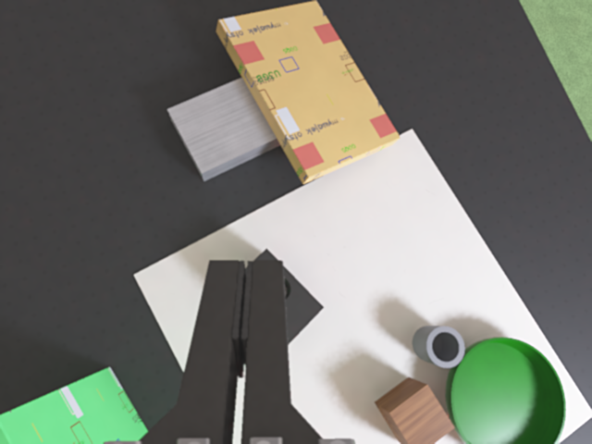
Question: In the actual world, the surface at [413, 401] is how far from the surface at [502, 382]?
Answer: 11.0cm.

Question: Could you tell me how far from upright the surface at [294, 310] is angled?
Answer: 90 deg.

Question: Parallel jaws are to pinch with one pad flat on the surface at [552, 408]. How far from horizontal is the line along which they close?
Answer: 15 deg.

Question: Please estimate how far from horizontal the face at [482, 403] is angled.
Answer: 0 deg.

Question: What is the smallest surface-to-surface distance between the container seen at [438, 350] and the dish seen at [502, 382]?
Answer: 0.5cm.

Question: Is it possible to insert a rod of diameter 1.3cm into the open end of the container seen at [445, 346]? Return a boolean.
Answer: True

